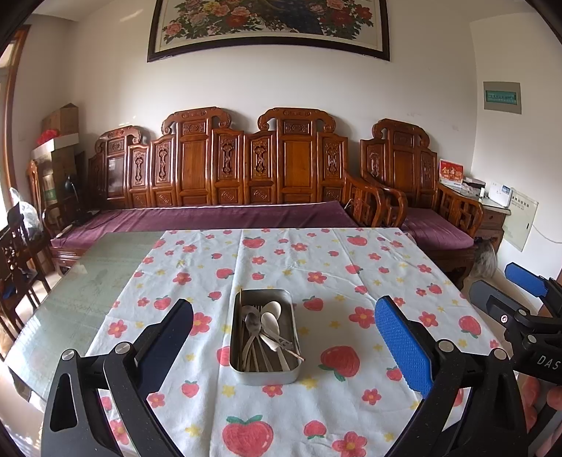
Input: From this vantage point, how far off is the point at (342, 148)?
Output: 143.7 cm
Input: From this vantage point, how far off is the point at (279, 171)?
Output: 145.6 cm
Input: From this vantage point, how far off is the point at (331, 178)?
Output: 147.8 cm
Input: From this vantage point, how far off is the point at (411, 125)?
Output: 138.3 cm
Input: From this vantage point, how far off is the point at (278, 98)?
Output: 135.6 cm
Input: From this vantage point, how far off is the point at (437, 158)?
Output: 147.4 cm
